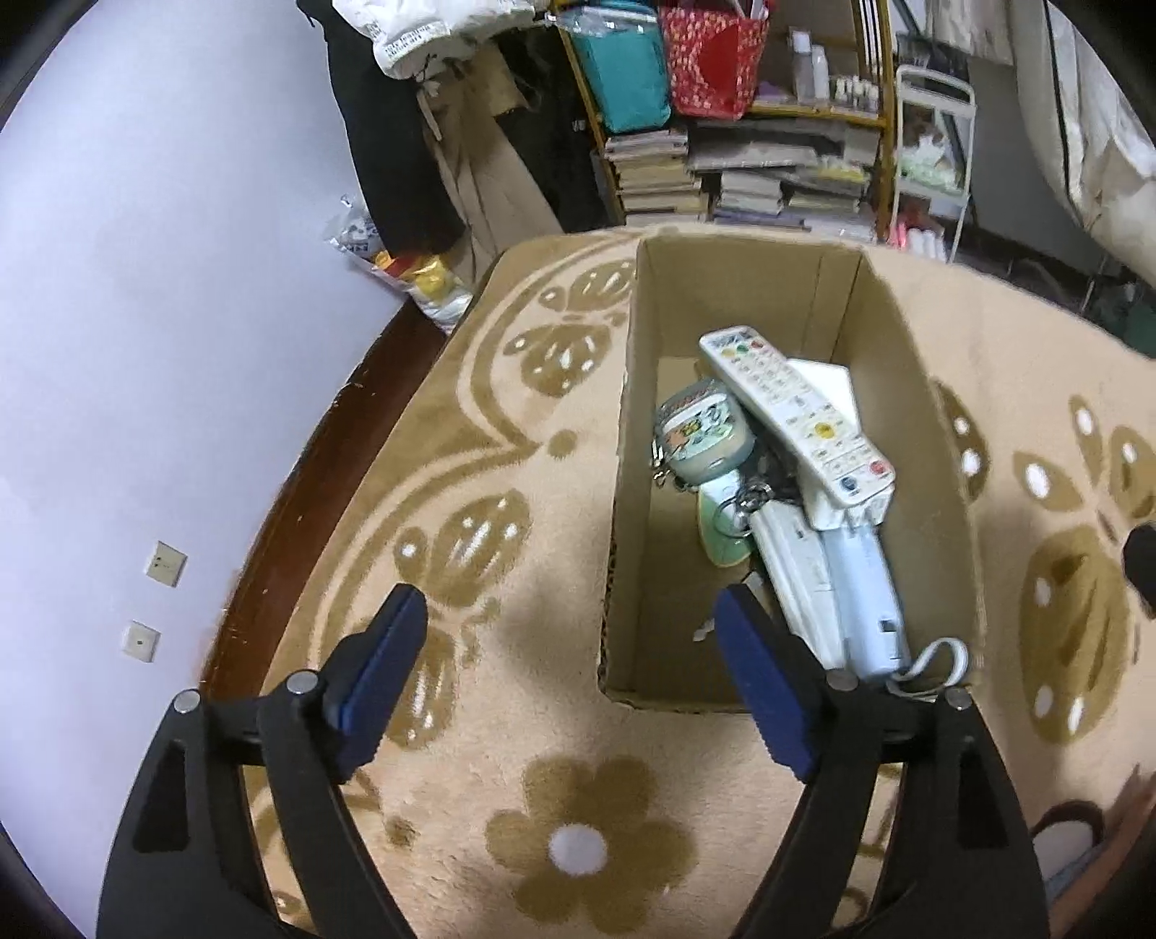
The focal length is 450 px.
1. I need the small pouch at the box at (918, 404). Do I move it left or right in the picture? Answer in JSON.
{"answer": "right"}
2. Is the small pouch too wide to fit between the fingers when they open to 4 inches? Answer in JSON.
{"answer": false}
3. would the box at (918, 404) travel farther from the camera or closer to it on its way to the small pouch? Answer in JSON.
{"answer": "farther"}
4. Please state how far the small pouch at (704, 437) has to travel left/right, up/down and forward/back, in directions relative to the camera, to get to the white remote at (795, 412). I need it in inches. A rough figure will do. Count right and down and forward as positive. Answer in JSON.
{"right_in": 2, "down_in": 0, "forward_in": -1}
